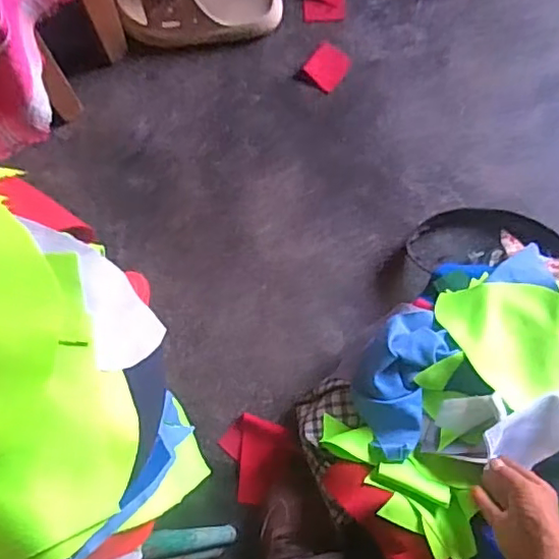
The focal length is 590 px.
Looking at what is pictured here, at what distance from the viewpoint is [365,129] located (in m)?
0.880

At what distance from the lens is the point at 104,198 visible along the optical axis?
83.7 cm

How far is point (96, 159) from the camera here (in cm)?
85.4

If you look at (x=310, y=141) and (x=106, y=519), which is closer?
(x=106, y=519)

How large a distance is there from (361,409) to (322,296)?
7.26 inches

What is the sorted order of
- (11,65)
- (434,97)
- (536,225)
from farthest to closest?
(434,97) > (536,225) > (11,65)

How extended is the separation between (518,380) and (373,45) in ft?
1.719

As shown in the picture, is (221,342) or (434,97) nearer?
(221,342)

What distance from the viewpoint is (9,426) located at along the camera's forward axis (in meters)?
0.315

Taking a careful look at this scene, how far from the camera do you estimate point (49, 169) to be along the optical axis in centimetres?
83.9

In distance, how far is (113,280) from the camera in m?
0.361

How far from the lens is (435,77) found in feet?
2.951

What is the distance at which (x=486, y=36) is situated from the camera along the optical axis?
0.913m

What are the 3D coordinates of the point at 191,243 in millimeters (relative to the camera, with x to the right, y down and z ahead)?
(-112, -37, 822)

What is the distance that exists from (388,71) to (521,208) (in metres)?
0.268

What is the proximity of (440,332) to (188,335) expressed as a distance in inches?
12.50

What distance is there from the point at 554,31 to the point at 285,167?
435 mm

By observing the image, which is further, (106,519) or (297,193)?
(297,193)

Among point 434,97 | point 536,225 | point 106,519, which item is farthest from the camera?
point 434,97

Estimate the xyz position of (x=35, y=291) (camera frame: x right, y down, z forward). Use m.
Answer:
(-0.130, 0.011, 0.336)

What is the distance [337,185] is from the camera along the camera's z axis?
0.856 metres

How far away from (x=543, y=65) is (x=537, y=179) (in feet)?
0.541

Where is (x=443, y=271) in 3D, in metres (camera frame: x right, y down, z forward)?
(0.208, -0.004, 0.749)
